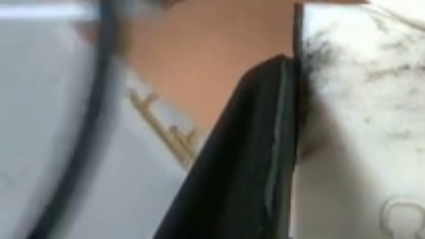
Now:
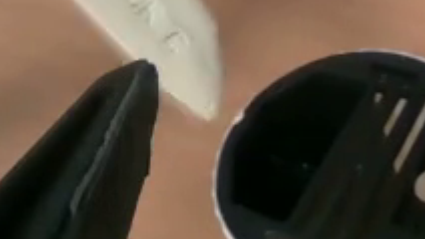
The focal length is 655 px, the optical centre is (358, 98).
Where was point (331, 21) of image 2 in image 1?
out of view
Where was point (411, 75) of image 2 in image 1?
out of view
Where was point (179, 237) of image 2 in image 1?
hidden
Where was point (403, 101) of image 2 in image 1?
out of view
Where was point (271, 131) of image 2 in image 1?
out of view
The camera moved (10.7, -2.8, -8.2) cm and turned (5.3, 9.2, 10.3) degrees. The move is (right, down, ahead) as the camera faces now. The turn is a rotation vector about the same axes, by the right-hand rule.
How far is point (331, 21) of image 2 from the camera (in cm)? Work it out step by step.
Match in image 1: out of view, so can't triangulate
Depth by eye ~ 74.2 cm
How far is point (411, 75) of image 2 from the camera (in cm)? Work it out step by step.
Match in image 1: out of view, so can't triangulate
Depth by eye ~ 38.0 cm
